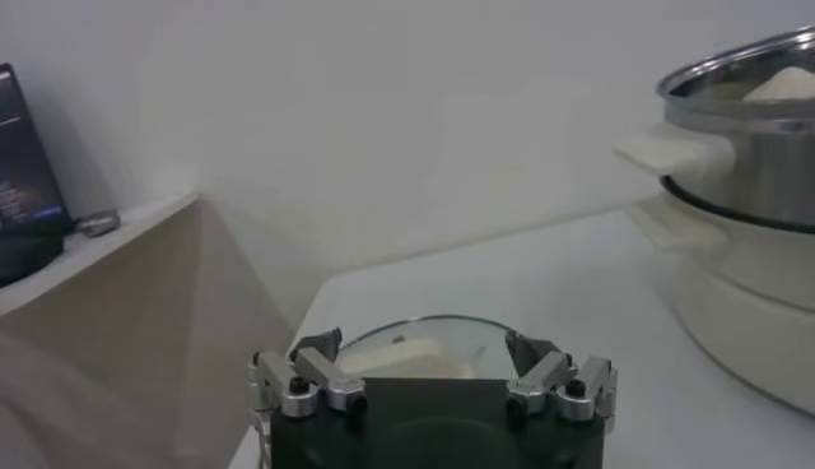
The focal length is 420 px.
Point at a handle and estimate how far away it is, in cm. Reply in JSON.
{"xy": [669, 151], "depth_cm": 26.8}
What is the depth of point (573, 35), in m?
0.56
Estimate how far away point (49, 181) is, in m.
0.67
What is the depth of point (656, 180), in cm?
62.4
